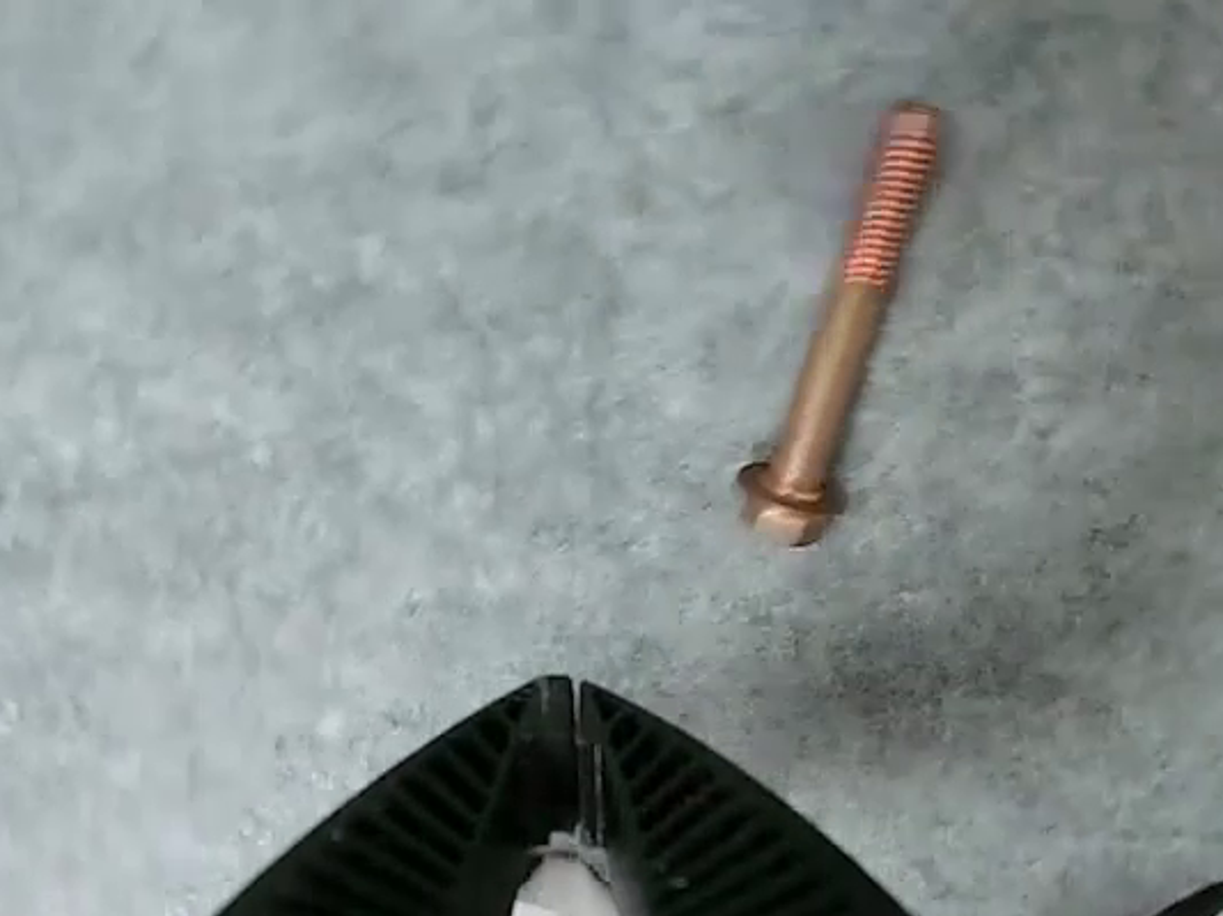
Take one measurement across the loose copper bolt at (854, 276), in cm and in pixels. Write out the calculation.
Actual size: about 7.5 cm
Edges: (773, 536), (908, 105)
Size in pixels = sqrt((908 - 773)^2 + (536 - 105)^2) = 452 px
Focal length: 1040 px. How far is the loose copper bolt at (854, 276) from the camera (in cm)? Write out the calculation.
Depth = focal length * actual size / size in pixels = 1040 * 7.5 / 452 = 17.3 cm
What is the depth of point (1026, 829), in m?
0.246
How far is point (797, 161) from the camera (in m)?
0.167
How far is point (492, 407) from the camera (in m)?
0.192
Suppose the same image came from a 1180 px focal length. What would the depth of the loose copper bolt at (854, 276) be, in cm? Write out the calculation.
Depth = focal length * actual size / size in pixels = 1180 * 7.5 / 452 = 19.6 cm
